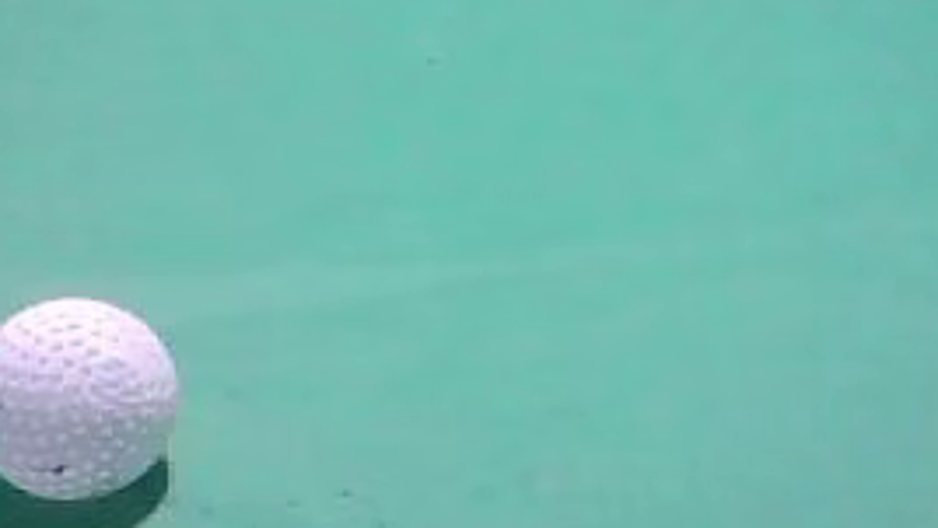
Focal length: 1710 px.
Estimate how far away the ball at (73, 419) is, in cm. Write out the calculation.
True size ≈ 3.9 cm
Endpoints: (73, 298), (73, 498)
Size in the image = 498 - 298 = 200 px
Depth = focal length × true size / size in the image = 1710 × 3.9 / 200 = 33.3 cm
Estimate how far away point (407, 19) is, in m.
0.48
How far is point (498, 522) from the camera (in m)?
0.32
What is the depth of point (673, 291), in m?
0.37
